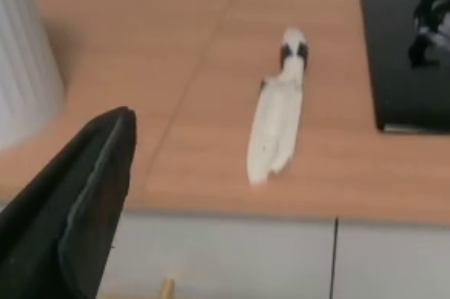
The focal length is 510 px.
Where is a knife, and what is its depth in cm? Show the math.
Pixel: (279, 105)
Endpoints: (258, 103), (299, 110)
Size in the image = √((299 − 258)² + (110 − 103)²) = 42 px
Real size ≈ 4.2 cm
Depth = focal length × real size / size in the image = 510 × 4.2 / 42 = 51.0 cm
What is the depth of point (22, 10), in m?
0.431
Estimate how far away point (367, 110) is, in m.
0.523
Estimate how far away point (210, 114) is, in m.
0.509
